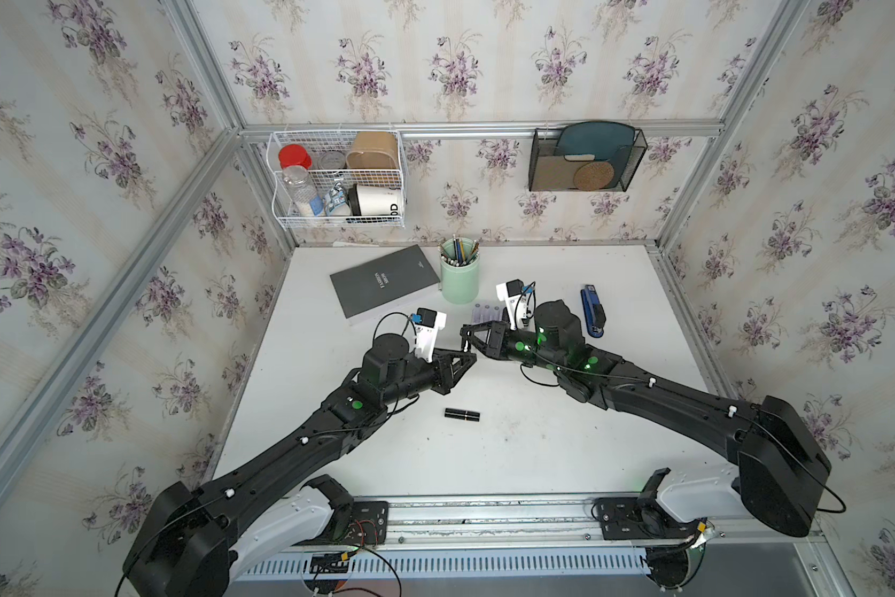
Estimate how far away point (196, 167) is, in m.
0.832
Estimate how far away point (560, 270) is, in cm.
118.5
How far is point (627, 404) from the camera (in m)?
0.550
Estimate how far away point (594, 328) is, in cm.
101.7
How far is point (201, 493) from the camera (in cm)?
42.6
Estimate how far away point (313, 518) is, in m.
0.595
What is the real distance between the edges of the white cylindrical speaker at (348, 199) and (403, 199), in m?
0.128
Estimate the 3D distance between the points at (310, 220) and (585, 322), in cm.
75.5
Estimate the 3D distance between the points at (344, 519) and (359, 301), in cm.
51.8
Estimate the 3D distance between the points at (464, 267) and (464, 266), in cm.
0.3
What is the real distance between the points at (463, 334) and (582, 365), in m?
0.223
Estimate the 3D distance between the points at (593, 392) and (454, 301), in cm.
53.9
